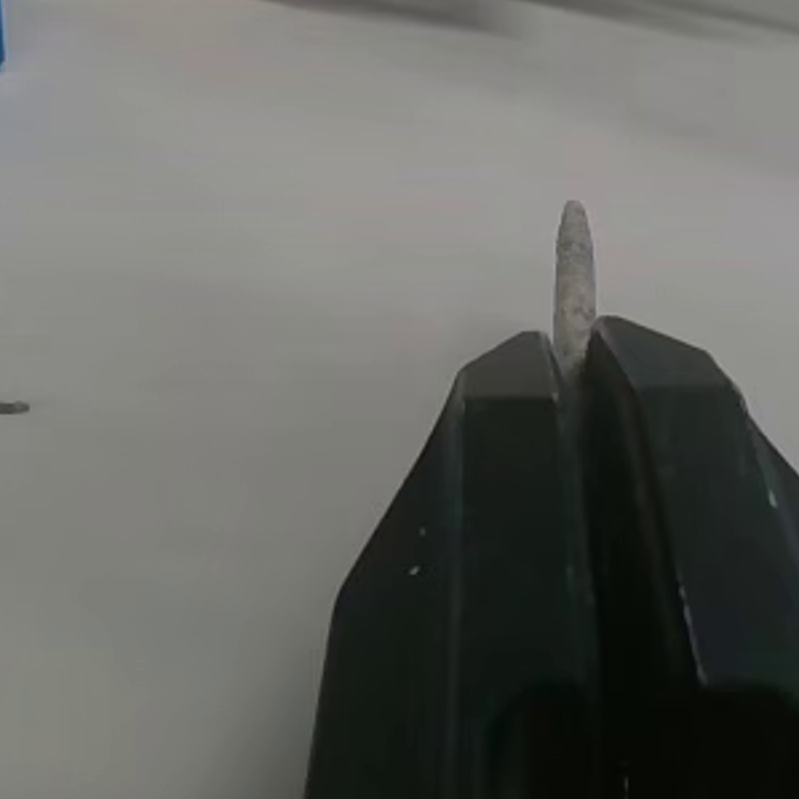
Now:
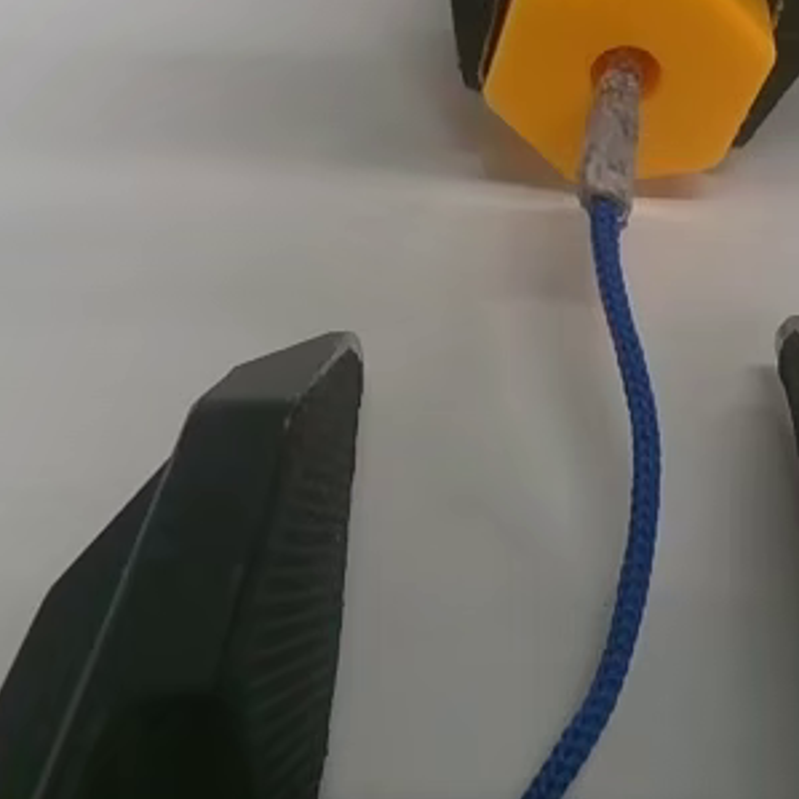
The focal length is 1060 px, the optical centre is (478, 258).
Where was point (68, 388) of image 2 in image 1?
[218, 242]
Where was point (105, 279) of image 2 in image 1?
[249, 191]
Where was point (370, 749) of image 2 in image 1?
[412, 465]
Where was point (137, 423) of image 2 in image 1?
[266, 271]
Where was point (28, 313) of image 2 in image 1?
[192, 197]
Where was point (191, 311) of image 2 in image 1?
[310, 220]
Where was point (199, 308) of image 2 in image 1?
[315, 220]
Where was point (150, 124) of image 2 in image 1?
[289, 115]
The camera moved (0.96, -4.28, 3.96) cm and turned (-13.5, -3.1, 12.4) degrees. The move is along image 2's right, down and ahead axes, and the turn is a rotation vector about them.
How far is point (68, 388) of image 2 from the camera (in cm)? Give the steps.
Same point in image 1: (218, 242)
Lens distortion: small
Without the rotation = (218, 242) rotated by (13.5, 3.1, -12.4) degrees = (247, 42)
Shift in y = 42 − 388 = -346 px
Pixels from centre = 42 − 258 = -216 px
Depth = (focal length × move down − pixels from centre × move ahead) / shift = (1060 × (-4.28) − (-216) × 3.96) / (-346) = (-4536.8 − (-855.36)) / (-346) = -3681.44 / (-346) = 10.6 cm
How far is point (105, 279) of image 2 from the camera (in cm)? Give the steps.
Same point in image 1: (249, 191)
Lens distortion: small
Without the rotation = (249, 191) rotated by (13.5, 3.1, -12.4) degrees = (264, -17)
Shift in y = -17 − 279 = -296 px
Pixels from centre = -17 − 258 = -275 px
Depth = (focal length × move down − pixels from centre × move ahead) / shift = (1060 × (-4.28) − (-275) × 3.96) / (-296) = (-4536.8 − (-1089)) / (-296) = -3447.8 / (-296) = 11.6 cm
